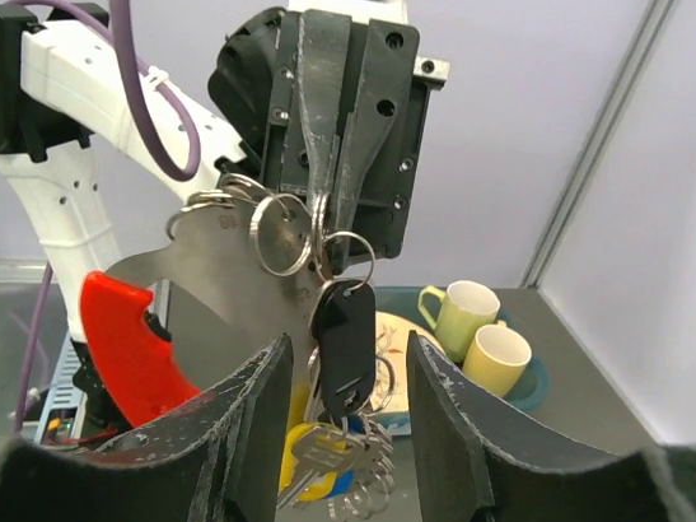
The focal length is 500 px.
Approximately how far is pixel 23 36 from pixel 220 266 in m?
0.331

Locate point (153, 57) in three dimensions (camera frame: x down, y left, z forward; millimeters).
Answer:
(-271, 260, 680)

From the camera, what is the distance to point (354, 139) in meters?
0.189

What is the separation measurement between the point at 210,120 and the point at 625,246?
2.464 feet

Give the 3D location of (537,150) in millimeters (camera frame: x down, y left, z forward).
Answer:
(-198, -342, 894)

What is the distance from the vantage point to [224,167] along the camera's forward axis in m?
0.337

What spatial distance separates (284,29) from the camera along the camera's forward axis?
222mm

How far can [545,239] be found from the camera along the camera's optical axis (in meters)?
1.007

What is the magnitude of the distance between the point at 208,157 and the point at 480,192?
0.674 m

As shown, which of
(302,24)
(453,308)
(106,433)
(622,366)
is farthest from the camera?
(622,366)

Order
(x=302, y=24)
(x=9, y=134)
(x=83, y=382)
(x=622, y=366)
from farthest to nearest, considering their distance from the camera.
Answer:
(x=622, y=366), (x=83, y=382), (x=9, y=134), (x=302, y=24)

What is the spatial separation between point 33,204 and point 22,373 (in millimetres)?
298

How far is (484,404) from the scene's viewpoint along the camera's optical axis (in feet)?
0.313

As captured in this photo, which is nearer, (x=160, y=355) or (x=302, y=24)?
(x=160, y=355)

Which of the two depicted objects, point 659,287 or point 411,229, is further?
point 411,229

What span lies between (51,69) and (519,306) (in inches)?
33.13

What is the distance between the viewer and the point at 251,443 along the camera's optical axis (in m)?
0.087

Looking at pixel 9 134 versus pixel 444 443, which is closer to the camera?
pixel 444 443

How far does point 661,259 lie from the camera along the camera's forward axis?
0.772m

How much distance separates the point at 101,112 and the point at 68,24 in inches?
2.97

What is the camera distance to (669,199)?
760 mm

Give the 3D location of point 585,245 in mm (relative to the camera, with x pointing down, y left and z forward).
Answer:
(-30, -451, 929)

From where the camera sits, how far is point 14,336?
683 millimetres
